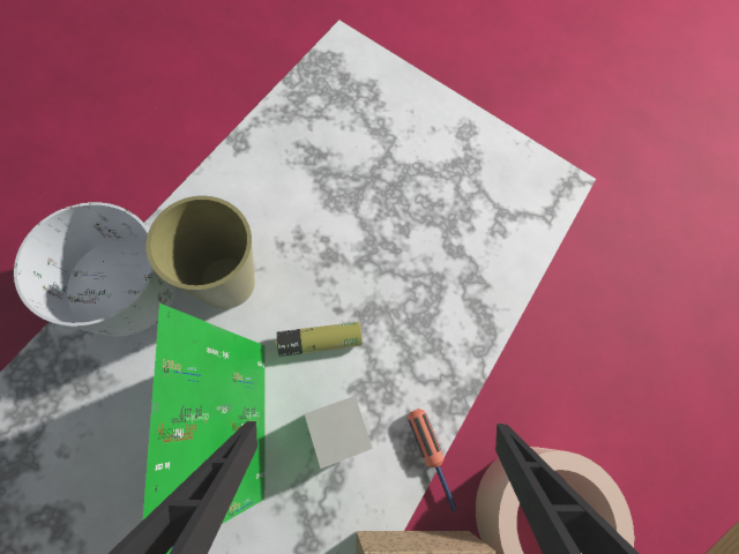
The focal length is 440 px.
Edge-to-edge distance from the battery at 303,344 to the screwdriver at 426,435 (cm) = 6.8
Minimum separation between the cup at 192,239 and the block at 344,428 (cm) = 10.4
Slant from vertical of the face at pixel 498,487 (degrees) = 0
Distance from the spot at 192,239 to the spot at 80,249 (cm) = 10.5
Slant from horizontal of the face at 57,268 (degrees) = 86
